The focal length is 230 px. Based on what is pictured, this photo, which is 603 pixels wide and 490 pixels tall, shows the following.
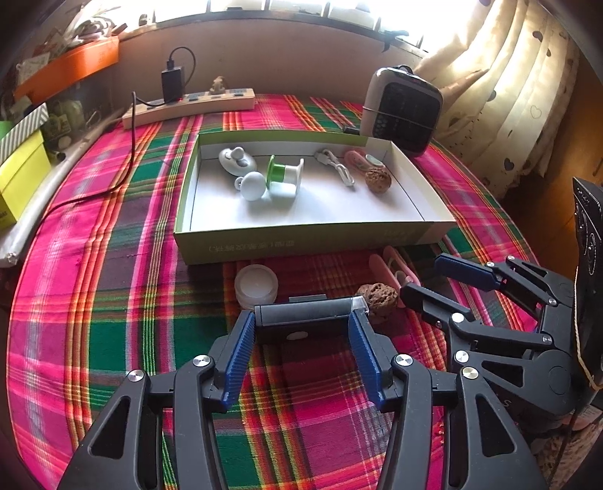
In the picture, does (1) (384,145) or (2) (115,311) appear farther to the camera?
(1) (384,145)

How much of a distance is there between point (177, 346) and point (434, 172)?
405 mm

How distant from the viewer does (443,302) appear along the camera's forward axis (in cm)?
11.9

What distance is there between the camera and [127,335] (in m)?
0.118

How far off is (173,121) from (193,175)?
0.227 metres

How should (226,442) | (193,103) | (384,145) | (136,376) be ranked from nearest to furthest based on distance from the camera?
(136,376) < (226,442) < (384,145) < (193,103)

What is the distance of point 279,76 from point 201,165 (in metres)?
0.399

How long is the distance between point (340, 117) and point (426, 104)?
7.32 inches

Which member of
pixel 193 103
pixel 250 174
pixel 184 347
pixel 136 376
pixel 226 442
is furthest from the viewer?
pixel 193 103

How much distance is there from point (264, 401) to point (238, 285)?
0.071 meters

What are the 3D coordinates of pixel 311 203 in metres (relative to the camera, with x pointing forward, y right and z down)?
(0.213, 0.009, -0.049)

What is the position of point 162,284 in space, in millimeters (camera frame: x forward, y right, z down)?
(144, -100, 20)

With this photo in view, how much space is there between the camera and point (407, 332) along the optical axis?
0.152 meters

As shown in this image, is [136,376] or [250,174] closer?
[136,376]

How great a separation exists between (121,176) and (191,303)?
0.200m

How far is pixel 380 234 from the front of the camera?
0.175 meters

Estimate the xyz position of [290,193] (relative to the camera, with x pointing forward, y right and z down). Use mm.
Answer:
(216, -10, -60)

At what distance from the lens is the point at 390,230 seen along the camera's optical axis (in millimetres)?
172

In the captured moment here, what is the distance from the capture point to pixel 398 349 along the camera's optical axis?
0.472 feet

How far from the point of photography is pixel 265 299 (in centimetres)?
13.5

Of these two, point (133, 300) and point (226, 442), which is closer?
point (226, 442)

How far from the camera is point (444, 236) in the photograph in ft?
0.733

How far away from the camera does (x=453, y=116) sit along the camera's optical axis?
18.69 inches
